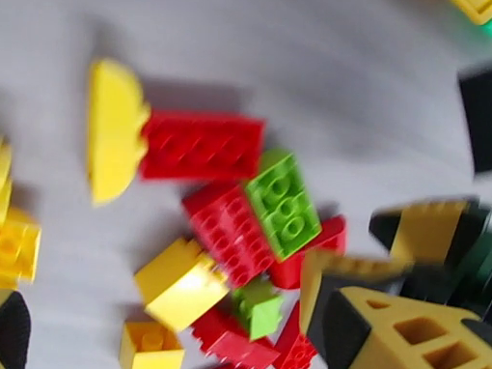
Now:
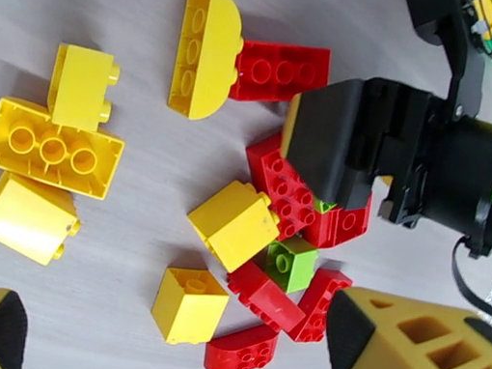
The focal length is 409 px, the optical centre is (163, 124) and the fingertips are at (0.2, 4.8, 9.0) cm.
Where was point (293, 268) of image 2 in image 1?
[253, 317]
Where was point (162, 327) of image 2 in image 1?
out of view
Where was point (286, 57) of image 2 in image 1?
[205, 131]
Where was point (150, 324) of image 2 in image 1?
out of view
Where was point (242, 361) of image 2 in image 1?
out of view
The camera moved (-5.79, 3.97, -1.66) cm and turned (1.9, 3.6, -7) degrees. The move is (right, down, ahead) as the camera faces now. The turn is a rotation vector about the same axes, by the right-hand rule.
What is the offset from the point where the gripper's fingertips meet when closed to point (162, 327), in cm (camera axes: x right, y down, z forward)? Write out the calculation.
In image 1: out of view, so can't triangulate
Estimated depth ≈ 23.0 cm
Right of the camera ≈ -0.1 cm
Down from the camera ≈ 12.7 cm
Offset = (right, down, depth) - fingertips = (-0.1, 12.7, 23.0) - (0.2, 4.8, 9.0) = (-0.3, 7.9, 14.0) cm
Between the fingers? no
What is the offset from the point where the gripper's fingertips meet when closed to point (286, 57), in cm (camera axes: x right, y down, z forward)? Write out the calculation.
In image 1: (205, 131)
Lens distortion: small
Corrected for the turn = (205, 131) rotated by (-1.9, -3.6, 7) degrees = (177, 148)
Parallax in x = 177 - 286 = -109 px
Pixels from centre = 177 - 163 = 14 px
Depth = (focal length × move right - pixels from centre × move ahead) / parallax = (409 × (-5.79) - 14 × (-1.66)) / (-109) = (-2368.11 - (-23.24)) / (-109) = -2344.87 / (-109) = 21.5 cm
Right of the camera ≈ 6.8 cm
Down from the camera ≈ -3.7 cm
Offset = (right, down, depth) - fingertips = (6.8, -3.7, 21.5) - (0.2, 4.8, 9.0) = (6.6, -8.5, 12.5) cm
Between the fingers? no
